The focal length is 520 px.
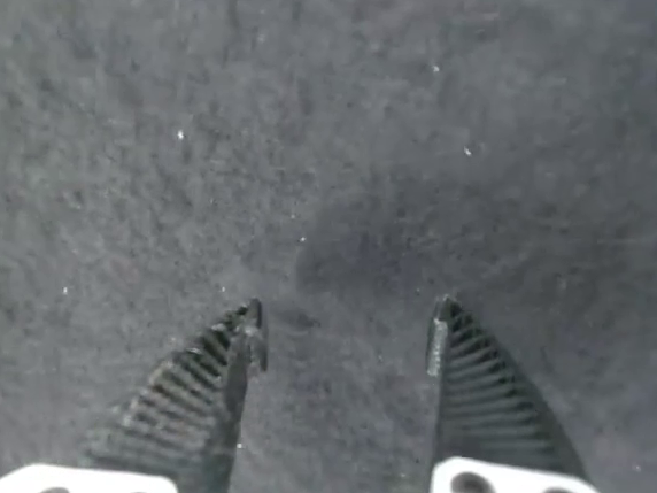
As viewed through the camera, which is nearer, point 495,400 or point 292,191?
point 495,400

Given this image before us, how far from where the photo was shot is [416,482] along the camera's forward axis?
15.4 centimetres

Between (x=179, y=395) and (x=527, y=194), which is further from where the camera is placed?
(x=527, y=194)

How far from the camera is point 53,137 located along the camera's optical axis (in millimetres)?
119

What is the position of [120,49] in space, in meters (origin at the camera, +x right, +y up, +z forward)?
(-0.045, 0.042, 0.111)

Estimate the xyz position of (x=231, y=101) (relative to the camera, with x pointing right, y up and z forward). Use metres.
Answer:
(-0.022, 0.032, 0.115)

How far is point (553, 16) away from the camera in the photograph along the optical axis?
0.107m

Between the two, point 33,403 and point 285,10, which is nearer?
point 285,10

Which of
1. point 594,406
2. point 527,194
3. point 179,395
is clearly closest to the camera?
point 179,395

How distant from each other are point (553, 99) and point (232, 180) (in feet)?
0.238

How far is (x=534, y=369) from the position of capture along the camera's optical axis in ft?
0.452

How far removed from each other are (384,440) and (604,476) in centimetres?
6.3

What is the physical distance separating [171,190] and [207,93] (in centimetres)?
2.4

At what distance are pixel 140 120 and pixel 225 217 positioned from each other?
0.029 metres

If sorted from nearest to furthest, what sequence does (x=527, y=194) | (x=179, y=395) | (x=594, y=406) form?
(x=179, y=395)
(x=527, y=194)
(x=594, y=406)

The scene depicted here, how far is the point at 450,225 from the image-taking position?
0.407 ft

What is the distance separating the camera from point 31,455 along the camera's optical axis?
0.156 meters

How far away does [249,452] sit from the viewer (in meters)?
0.152

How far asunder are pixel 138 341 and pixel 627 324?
0.411 ft

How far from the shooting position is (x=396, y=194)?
0.400ft

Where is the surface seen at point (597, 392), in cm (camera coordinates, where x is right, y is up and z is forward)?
(7.0, -3.8, 14.0)

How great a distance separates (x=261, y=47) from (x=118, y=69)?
3.2 centimetres

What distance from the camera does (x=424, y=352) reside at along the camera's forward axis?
0.449 ft
